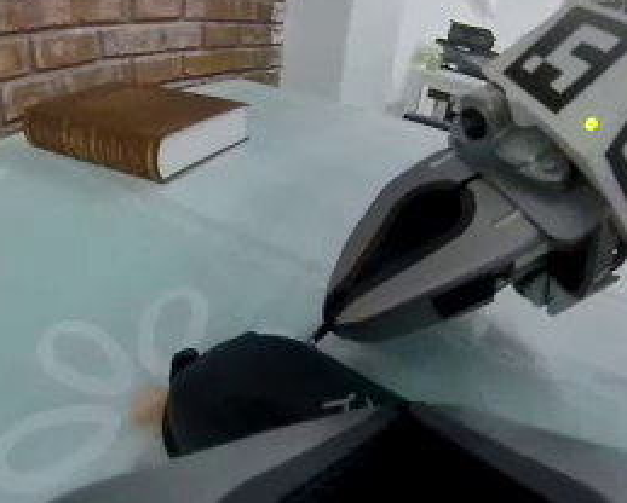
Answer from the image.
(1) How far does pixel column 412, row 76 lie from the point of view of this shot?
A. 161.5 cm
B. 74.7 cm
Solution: A
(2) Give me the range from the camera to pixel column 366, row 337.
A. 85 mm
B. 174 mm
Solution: B
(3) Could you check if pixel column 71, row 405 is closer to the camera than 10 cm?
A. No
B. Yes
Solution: A
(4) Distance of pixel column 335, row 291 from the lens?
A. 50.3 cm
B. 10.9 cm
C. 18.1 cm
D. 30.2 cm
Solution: C
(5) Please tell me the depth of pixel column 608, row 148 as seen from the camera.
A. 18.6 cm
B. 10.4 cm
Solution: B
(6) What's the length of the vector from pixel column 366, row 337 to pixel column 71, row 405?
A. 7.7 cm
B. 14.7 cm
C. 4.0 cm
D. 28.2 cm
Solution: B
